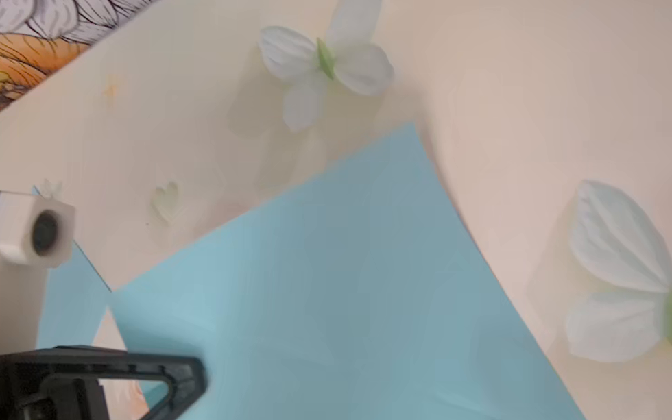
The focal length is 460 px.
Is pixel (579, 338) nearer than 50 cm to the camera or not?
Yes.
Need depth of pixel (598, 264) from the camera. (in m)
It's roughly 0.258 m from the lens.
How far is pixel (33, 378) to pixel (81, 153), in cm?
Just about 38.8 cm.
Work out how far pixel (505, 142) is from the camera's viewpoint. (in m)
It's 0.289 m away.
